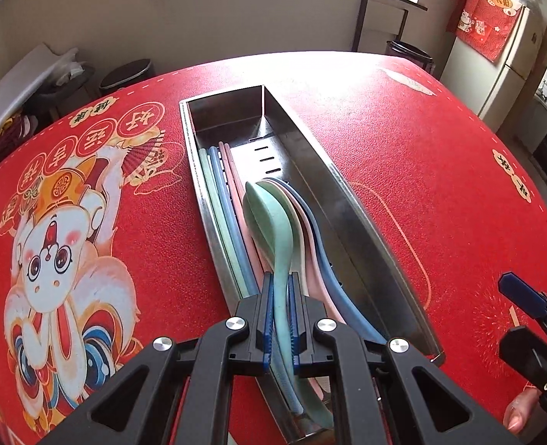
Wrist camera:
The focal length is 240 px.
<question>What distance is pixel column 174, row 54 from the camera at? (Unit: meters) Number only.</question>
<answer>0.803</answer>
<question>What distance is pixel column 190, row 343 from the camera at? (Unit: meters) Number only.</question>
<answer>0.077</answer>
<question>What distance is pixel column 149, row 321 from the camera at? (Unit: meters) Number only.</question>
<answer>0.140</answer>
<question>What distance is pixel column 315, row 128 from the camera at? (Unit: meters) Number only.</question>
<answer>0.244</answer>
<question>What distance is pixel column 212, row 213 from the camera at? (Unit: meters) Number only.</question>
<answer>0.139</answer>
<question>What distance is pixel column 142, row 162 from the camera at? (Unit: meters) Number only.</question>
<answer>0.216</answer>
